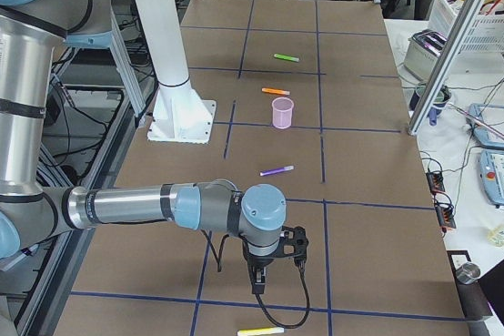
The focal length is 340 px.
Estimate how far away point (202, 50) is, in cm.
181.5
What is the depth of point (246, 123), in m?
1.487
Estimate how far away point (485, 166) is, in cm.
144.8
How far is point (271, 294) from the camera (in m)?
1.034
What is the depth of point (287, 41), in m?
1.875
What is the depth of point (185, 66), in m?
1.245
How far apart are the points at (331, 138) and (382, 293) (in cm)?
69.1
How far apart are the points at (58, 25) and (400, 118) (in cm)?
135.2
